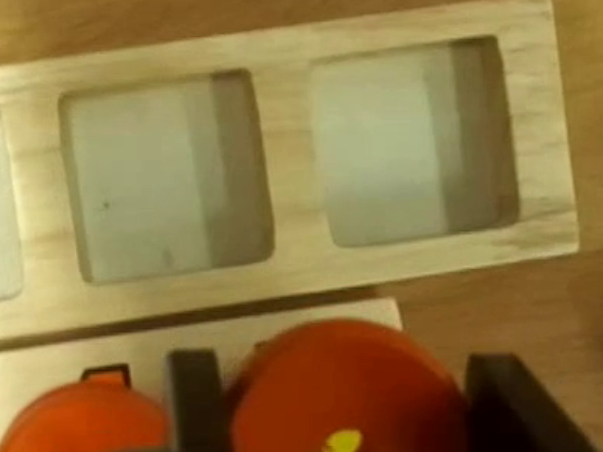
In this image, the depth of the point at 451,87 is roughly 240 millimetres.
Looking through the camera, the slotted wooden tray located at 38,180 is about 219 millimetres away.
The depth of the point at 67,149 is 223 millimetres.
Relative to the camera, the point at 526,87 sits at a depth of 235 millimetres.
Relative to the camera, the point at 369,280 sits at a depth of 232 millimetres.
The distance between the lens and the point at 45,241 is 219 millimetres.
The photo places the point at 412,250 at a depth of 234 millimetres.
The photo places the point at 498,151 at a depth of 240 millimetres.
